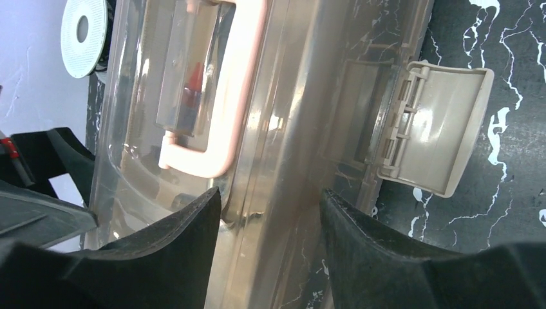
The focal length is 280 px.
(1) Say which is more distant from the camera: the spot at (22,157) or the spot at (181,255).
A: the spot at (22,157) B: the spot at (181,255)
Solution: A: the spot at (22,157)
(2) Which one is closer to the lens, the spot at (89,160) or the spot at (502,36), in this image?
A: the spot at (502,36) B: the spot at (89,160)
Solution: A: the spot at (502,36)
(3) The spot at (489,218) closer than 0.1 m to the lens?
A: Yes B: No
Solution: B: No
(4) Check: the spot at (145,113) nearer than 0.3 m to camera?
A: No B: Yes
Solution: B: Yes
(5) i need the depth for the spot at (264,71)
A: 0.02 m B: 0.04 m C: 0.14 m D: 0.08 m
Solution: C: 0.14 m
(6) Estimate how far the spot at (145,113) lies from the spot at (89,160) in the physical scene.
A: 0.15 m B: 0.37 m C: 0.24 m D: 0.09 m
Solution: A: 0.15 m
